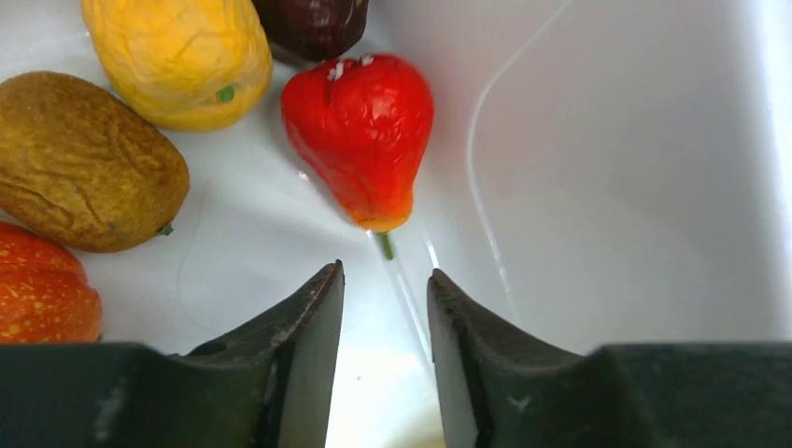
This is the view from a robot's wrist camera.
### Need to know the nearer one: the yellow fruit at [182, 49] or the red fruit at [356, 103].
The yellow fruit

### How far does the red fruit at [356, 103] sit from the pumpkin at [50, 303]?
11.5 centimetres

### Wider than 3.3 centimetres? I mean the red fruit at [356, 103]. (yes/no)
Yes

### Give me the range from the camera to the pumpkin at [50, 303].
12.0 centimetres

